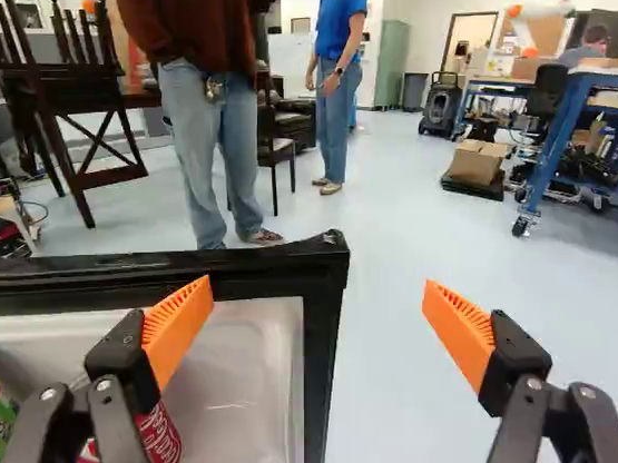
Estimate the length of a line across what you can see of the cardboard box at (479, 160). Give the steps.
Real size ≈ 38.9 cm
Endpoints: (456, 153), (499, 167)
Size in the image = sqrt((499 - 456)^2 + (167 - 153)^2) = 45 px
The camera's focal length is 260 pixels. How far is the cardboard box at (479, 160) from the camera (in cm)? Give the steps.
Depth = focal length * real size / size in the image = 260 * 38.9 / 45 = 224.8 cm
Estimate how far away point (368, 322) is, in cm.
112.2
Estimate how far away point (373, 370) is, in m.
0.943
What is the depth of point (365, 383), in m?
0.900
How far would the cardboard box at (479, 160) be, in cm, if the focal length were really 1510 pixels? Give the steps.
Depth = focal length * real size / size in the image = 1510 * 38.9 / 45 = 1305.3 cm
